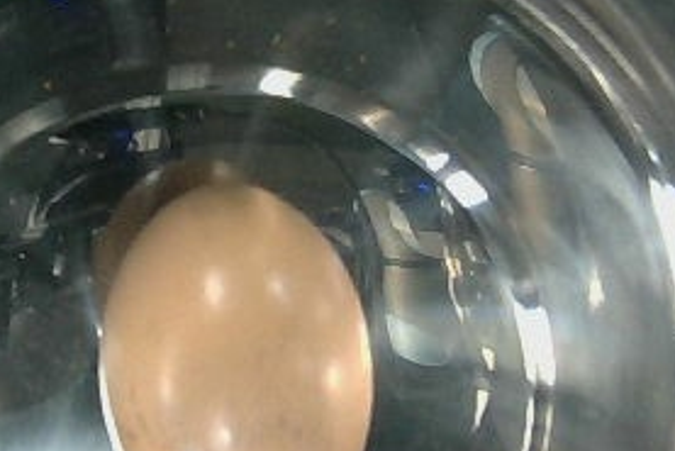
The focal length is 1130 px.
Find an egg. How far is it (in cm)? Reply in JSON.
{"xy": [237, 371], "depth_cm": 16.1}
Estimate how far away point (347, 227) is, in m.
0.194
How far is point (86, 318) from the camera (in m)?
0.192
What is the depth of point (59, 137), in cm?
18.6
